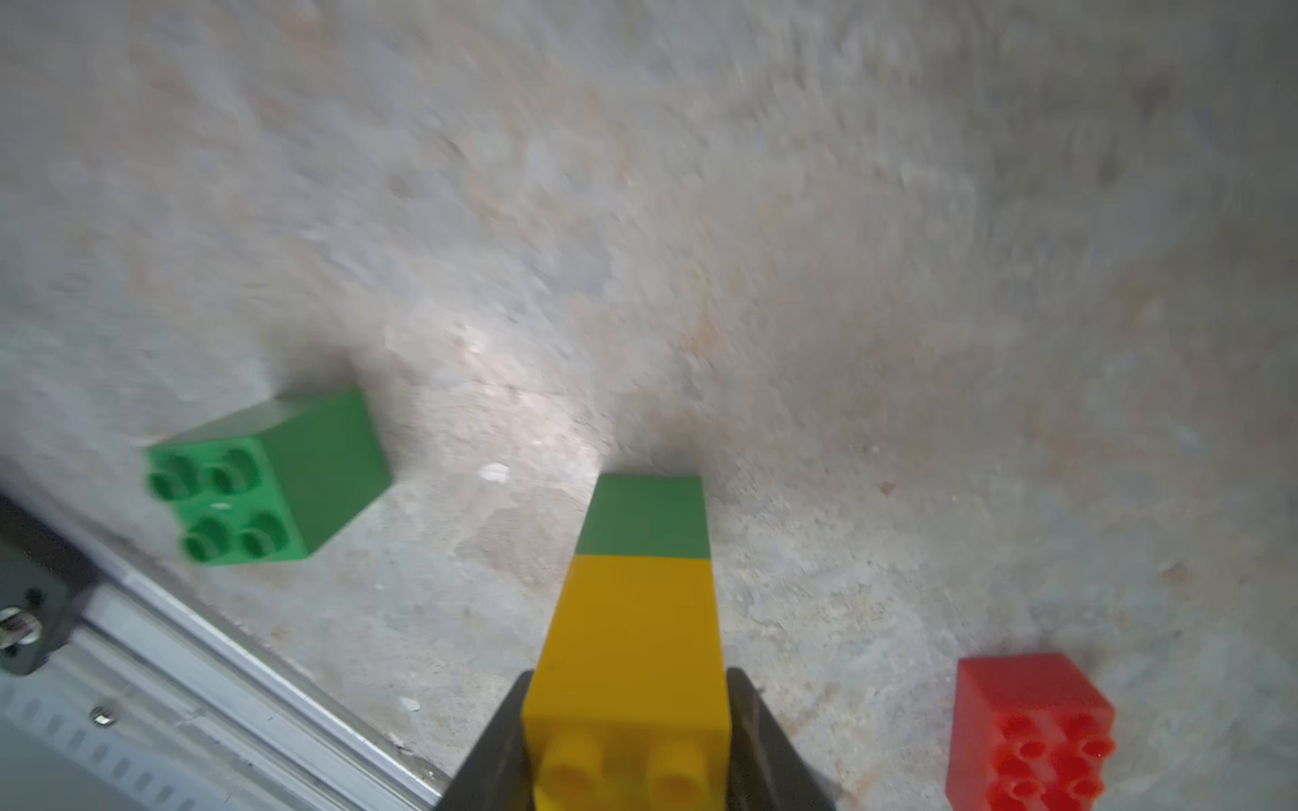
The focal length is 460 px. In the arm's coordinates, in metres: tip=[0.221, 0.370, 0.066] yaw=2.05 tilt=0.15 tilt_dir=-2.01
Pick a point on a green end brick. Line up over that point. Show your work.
Green end brick: pixel (263, 480)
Going straight down, the gripper lands at: (650, 535)
Offset right in the image ~ -0.090 m
Offset up in the image ~ 0.032 m
Image right, in the arm's axes = (cos(yaw), sin(yaw)) = (cos(2.05), sin(2.05)) = (-0.461, 0.887)
Image up, in the arm's axes = (-sin(yaw), cos(yaw)) = (-0.887, -0.461)
Move = offset right * image right + offset up * image up = -0.090 * (-0.461, 0.887) + 0.032 * (-0.887, -0.461) = (0.013, -0.095) m
Goal = tip + move = (0.221, 0.370) + (0.013, -0.095) = (0.234, 0.275) m
Distance to move = sqrt(0.013**2 + (-0.095)**2) = 0.096 m
Lined up before moving (within 0.02 m)? 0.096 >= 0.02, so no
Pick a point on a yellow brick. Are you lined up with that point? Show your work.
Yellow brick: pixel (624, 707)
Going straight down, the gripper lands at: (650, 535)
Offset right in the image ~ 0.000 m
Offset up in the image ~ 0.016 m (measured parallel to the ground, though from here the point appears below the landing spot)
Image right, in the arm's axes = (cos(yaw), sin(yaw)) = (cos(2.05), sin(2.05)) = (-0.461, 0.887)
Image up, in the arm's axes = (-sin(yaw), cos(yaw)) = (-0.887, -0.461)
Move = offset right * image right + offset up * image up = 0.000 * (-0.461, 0.887) + 0.016 * (-0.887, -0.461) = (-0.014, -0.007) m
Goal = tip + move = (0.221, 0.370) + (-0.014, -0.007) = (0.207, 0.363) m
Distance to move = sqrt((-0.014)**2 + (-0.007)**2) = 0.016 m
Lined up (within 0.02 m)? 0.016 < 0.02, so yes
